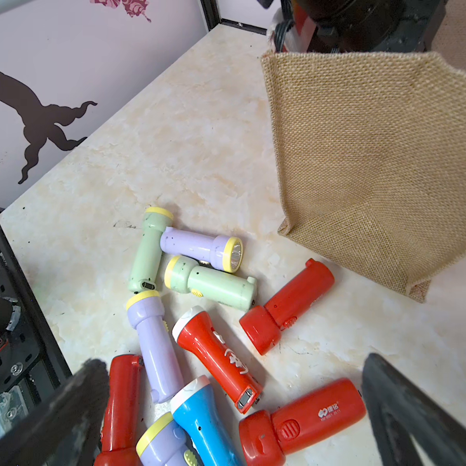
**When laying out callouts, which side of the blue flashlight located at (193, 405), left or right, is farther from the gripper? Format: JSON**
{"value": "left"}

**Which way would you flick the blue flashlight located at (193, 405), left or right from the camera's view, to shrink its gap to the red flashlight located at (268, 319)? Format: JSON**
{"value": "right"}

